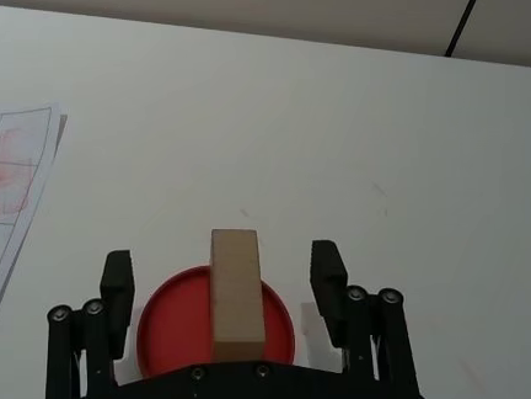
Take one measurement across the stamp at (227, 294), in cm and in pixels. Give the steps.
Real size ≈ 1.6 cm
Endpoints: (210, 296), (260, 293)
Size in the image = √((260 − 210)² + (296 − 293)²) = 50 px
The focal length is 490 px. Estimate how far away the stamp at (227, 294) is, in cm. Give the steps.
Distance from the camera = focal length × real size ÷ size in the image = 490 × 1.6 ÷ 50 = 15.7 cm
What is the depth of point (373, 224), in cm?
24.5
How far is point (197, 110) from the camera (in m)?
0.289
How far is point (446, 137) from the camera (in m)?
0.285
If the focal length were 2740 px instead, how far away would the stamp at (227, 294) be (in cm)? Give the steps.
Distance from the camera = focal length × real size ÷ size in the image = 2740 × 1.6 ÷ 50 = 87.7 cm
